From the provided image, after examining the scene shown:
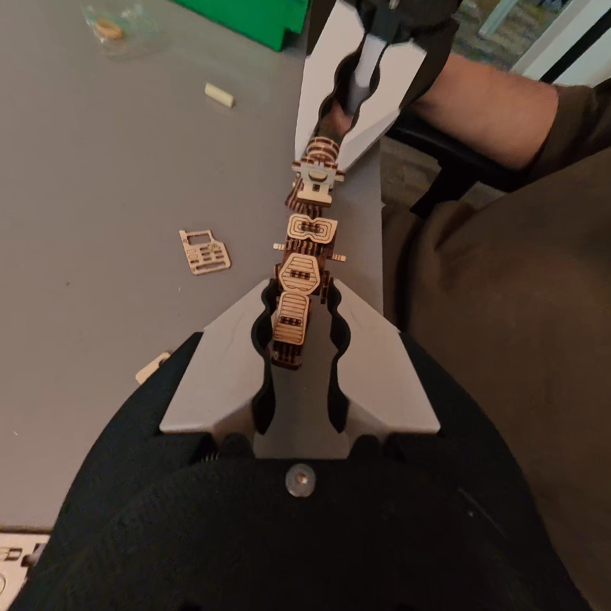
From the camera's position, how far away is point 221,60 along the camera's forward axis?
0.270m

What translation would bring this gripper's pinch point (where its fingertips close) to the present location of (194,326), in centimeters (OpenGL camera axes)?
(-7.5, -2.8, -2.2)

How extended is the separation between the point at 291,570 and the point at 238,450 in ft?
0.078

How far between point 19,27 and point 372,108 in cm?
29.5

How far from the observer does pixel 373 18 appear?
0.169m

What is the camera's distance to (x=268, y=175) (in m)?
0.239

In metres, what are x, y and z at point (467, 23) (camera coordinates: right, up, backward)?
(1.698, 2.960, -2.690)

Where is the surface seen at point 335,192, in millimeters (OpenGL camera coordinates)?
(30, 113, -258)

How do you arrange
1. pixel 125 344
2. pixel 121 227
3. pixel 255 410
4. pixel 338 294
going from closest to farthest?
pixel 255 410
pixel 338 294
pixel 125 344
pixel 121 227

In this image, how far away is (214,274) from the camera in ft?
0.628

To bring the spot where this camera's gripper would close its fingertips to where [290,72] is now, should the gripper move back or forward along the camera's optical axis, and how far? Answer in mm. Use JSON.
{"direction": "forward", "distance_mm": 146}

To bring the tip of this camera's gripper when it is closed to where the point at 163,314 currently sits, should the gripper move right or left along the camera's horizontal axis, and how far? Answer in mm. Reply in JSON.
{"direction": "left", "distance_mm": 95}

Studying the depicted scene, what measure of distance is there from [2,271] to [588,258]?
1.282 feet

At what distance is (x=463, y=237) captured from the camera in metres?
0.265

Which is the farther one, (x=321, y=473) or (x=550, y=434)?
(x=550, y=434)

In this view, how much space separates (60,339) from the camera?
0.490 ft

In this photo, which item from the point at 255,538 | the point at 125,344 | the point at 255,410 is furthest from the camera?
the point at 125,344

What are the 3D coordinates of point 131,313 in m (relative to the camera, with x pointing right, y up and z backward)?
(-0.112, -0.005, -0.165)

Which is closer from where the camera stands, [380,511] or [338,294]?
[380,511]

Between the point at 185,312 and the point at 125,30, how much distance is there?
28.5 cm

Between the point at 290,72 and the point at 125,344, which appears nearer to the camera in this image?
the point at 125,344

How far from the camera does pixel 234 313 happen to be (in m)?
0.103

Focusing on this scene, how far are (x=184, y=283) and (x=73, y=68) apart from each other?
210 mm

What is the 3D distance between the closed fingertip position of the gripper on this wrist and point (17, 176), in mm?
206

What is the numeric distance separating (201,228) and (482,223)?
268 mm

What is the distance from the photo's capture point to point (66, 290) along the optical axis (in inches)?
6.23

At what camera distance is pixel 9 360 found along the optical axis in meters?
0.139
